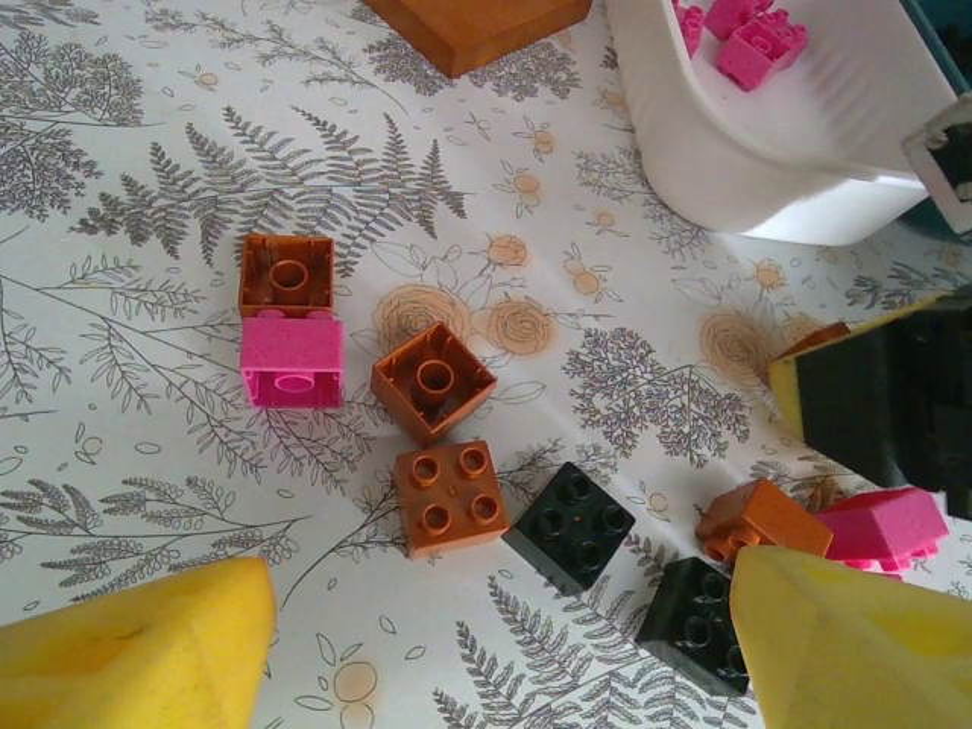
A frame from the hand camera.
**Which answer, right or left, is the true side of the gripper where the pink lego at (x=292, y=357) sits in the camera view?
(A) left
(B) right**
(A)

**Suppose something hits the pink lego at (x=292, y=357) on the side next to the brown block at (x=460, y=34). Does the pink lego at (x=292, y=357) move left or right in the image?
(A) right
(B) left**
(B)

**If the photo were rotated 90 degrees clockwise, which would be further right: the brown block at (x=460, y=34) or the brownish orange lego at (x=447, y=485)?
(A) the brown block
(B) the brownish orange lego**
(A)

